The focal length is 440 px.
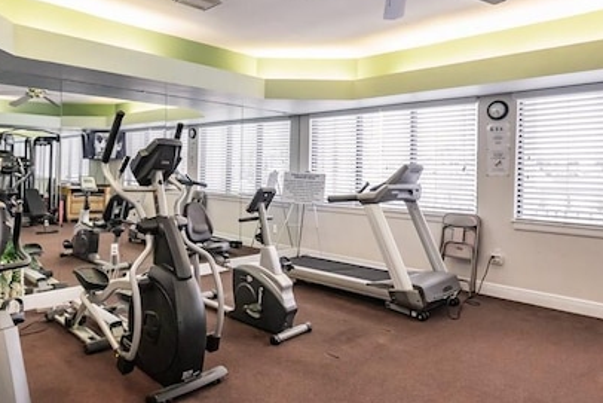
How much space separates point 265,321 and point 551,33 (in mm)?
3753

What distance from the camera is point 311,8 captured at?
3.87m

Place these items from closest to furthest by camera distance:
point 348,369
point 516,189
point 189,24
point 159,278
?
point 159,278, point 348,369, point 189,24, point 516,189

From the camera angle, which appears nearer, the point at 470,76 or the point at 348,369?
the point at 348,369

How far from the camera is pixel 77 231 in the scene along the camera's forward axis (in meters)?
5.15

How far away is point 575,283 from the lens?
4763 millimetres

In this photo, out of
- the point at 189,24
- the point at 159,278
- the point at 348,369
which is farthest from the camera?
the point at 189,24

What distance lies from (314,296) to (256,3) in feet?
10.2

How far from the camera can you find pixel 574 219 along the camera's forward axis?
484 centimetres

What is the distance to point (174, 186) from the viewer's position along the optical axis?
3.33 m

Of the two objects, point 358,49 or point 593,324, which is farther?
point 358,49

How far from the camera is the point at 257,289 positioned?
12.8 feet

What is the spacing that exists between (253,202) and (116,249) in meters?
1.49

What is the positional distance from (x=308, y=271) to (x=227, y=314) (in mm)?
1412

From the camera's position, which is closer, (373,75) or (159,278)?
(159,278)

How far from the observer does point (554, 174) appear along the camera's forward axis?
4923mm

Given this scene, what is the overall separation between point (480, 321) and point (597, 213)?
65.3 inches

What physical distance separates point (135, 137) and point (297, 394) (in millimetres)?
3209

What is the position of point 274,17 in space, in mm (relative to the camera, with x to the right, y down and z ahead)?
(-268, -1741, 4077)

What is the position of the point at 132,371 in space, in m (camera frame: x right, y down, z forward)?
(-1.13, 1.13, 2.93)

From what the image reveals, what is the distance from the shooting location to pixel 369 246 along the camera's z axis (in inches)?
245

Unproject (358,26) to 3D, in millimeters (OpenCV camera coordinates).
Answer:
(564, -1771, 4431)

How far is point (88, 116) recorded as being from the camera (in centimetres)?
470
